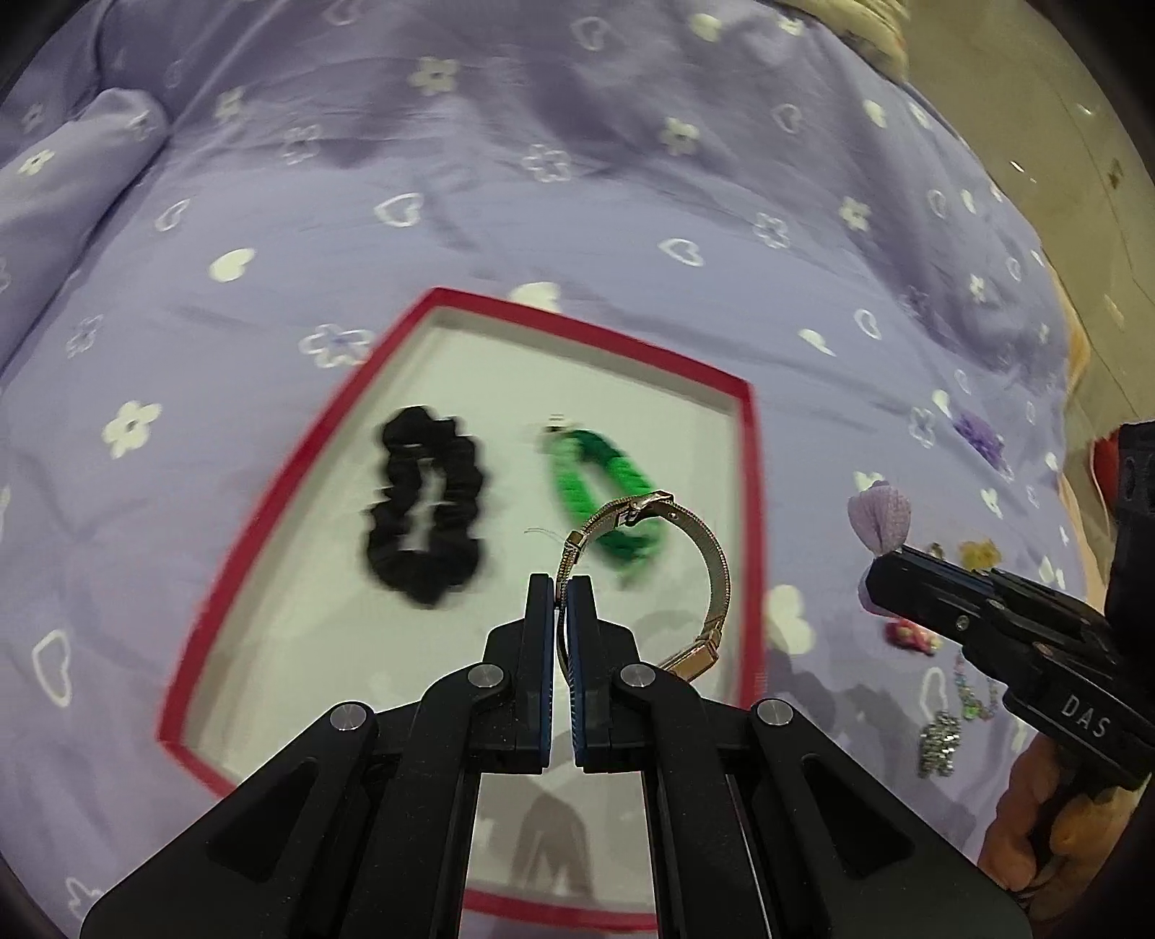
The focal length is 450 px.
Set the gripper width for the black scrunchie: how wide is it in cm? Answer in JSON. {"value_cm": 4.2}
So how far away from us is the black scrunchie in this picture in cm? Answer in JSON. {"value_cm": 19.7}
